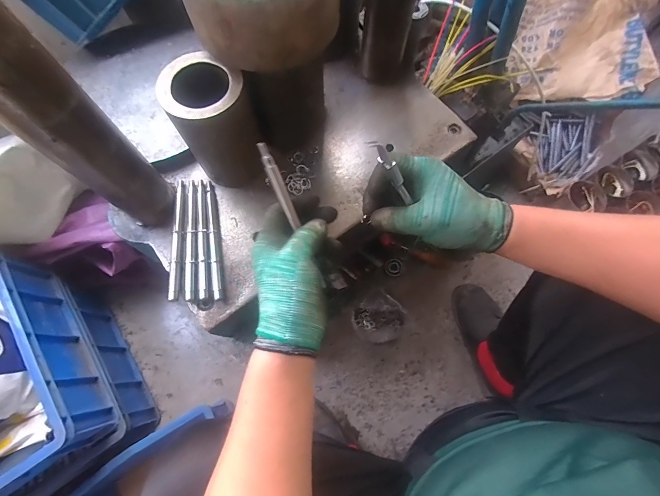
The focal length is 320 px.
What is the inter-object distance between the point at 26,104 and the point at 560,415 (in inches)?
23.95

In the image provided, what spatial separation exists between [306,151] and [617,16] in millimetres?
867

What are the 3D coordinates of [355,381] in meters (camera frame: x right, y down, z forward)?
(0.061, 0.316, 0.761)

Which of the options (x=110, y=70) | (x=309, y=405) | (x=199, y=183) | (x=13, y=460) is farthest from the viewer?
(x=13, y=460)

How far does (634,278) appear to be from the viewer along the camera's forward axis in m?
0.287

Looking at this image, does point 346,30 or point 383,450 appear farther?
point 383,450

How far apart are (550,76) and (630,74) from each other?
0.539 feet

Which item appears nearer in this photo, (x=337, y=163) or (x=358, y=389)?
(x=337, y=163)

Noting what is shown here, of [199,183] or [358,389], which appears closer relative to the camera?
[199,183]

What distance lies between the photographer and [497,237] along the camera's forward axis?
1.030ft

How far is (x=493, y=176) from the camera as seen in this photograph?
94.3 cm

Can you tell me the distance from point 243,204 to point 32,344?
1.480ft

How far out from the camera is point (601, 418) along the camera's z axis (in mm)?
364

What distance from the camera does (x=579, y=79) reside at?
0.820 m

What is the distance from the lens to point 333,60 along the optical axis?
521mm

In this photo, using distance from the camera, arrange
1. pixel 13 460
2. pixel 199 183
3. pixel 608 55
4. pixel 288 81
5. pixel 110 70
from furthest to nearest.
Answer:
1. pixel 608 55
2. pixel 13 460
3. pixel 110 70
4. pixel 199 183
5. pixel 288 81

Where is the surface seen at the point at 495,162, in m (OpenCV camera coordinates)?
(0.476, -0.247, 0.927)

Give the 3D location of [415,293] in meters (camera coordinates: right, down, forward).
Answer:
(0.217, 0.115, 0.822)

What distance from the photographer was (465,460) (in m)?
0.328

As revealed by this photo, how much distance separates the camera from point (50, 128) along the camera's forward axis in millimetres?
255

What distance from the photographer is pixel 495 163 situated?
3.044ft

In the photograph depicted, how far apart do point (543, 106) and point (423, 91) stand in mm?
195

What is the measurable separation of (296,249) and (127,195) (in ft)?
0.738
